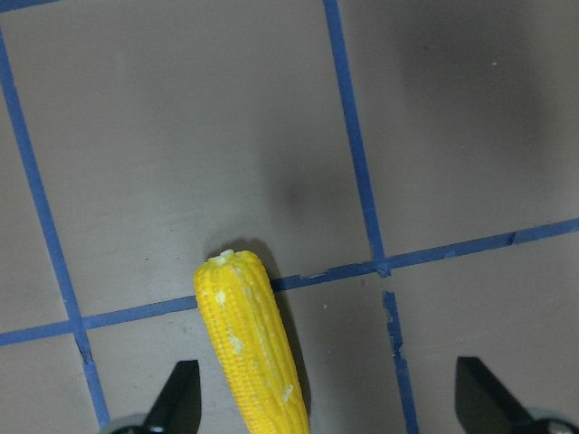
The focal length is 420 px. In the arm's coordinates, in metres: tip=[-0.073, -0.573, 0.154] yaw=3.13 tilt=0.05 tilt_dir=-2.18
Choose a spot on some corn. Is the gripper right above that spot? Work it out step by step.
Corn: pixel (236, 302)
Where the gripper would land: (304, 278)
Offset right in the image: about -0.046 m
Offset up in the image: about -0.004 m
Image right, in the arm's axes = (cos(yaw), sin(yaw)) = (cos(3.13), sin(3.13)) = (-1.000, 0.012)
Image up, in the arm's axes = (-sin(yaw), cos(yaw)) = (-0.012, -1.000)
Move = offset right * image right + offset up * image up = -0.046 * (-1.000, 0.012) + (-0.004) * (-0.012, -1.000) = (0.046, 0.003) m
New position = tip + move = (-0.073, -0.573) + (0.046, 0.003) = (-0.027, -0.570) m
Distance to move = sqrt(0.046^2 + 0.003^2) = 0.046 m
Lined up (within 0.02 m)? 0.046 >= 0.02, so no
